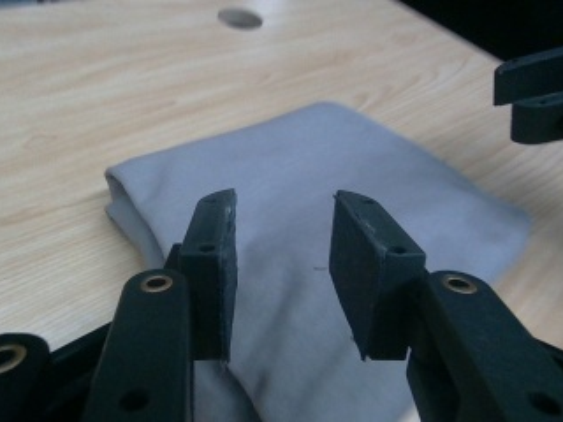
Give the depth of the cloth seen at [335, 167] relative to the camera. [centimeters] 26.5 centimeters.
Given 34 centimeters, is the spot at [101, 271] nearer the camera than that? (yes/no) Yes.
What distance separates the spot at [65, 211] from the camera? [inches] 8.3 inches.
